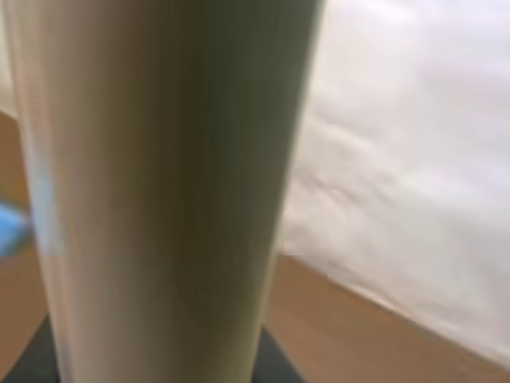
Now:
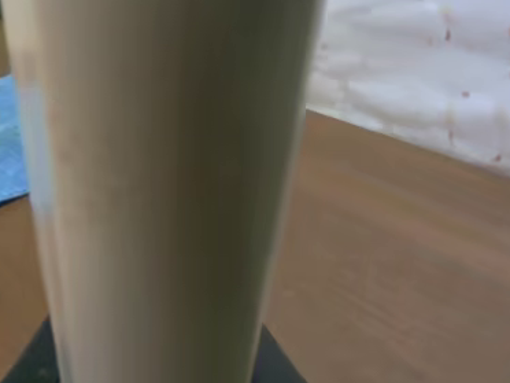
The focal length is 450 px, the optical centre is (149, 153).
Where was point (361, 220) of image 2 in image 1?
hidden
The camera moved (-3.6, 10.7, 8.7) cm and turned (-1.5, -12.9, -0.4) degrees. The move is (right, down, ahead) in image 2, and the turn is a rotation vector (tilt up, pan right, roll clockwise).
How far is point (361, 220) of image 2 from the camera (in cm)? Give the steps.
Match in image 1: hidden, so can't triangulate
Estimated depth ≈ 36.3 cm
